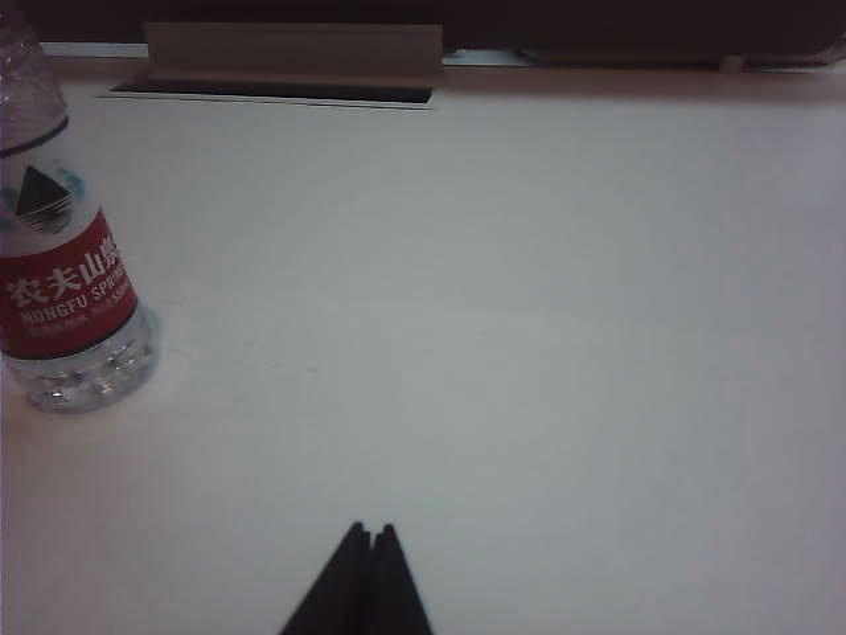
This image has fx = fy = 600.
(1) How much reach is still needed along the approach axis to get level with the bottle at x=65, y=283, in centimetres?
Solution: 16.0 cm.
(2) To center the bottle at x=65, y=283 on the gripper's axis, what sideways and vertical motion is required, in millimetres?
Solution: Left 149 mm, down 41 mm.
